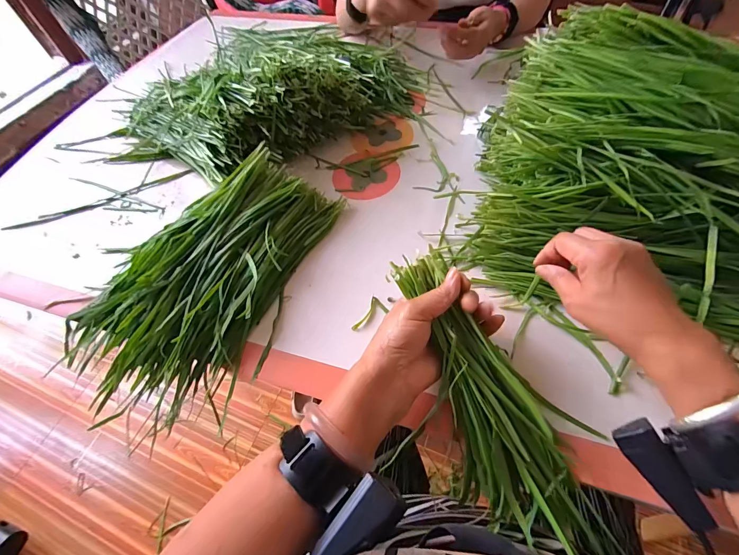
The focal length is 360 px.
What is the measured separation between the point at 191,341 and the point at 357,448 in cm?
21.0

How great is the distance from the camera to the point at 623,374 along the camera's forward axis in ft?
1.08

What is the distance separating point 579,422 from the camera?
315mm

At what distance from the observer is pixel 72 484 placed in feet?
3.18

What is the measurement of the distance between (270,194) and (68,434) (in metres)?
1.12

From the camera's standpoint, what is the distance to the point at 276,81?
48.1 centimetres

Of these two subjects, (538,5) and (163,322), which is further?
(538,5)

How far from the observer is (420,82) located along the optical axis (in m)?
0.63

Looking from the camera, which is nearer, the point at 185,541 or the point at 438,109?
the point at 185,541

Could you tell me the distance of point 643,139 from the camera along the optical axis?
1.251 feet

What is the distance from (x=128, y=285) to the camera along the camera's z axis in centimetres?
39.8

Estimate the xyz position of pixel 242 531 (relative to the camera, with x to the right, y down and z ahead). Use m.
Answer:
(-0.086, 0.171, 0.240)

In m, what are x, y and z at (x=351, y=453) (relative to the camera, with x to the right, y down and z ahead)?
(-0.014, 0.134, 0.272)

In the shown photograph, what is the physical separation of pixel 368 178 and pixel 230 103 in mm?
207

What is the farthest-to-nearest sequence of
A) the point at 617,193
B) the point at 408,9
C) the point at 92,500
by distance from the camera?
1. the point at 92,500
2. the point at 408,9
3. the point at 617,193

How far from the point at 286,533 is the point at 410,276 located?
0.22 m

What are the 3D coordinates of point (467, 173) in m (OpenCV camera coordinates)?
(0.135, -0.144, 0.495)

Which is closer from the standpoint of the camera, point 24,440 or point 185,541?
point 185,541

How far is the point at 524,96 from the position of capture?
1.575 ft

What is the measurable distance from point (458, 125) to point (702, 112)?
0.28 metres

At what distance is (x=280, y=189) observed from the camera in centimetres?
45.1

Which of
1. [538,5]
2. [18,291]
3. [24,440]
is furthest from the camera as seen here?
[24,440]

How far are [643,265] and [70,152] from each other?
857mm
